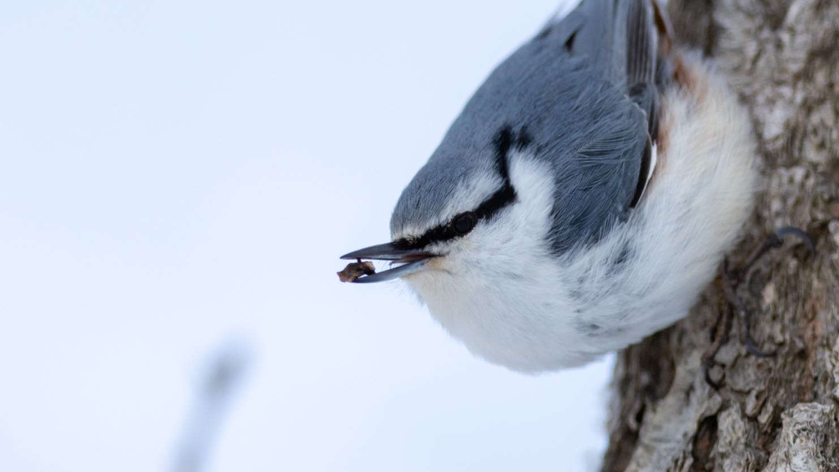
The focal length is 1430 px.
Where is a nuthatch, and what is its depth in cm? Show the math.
Pixel: (580, 189)
Endpoints: (461, 339), (680, 54)
Size in the image = √((680 − 461)² + (339 − 54)²) = 359 px
True size ≈ 7.4 cm
Distance = focal length × true size / size in the image = 1430 × 7.4 / 359 = 29.5 cm
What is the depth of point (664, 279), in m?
0.29
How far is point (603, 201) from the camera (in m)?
0.29
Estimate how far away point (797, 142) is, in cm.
30.6
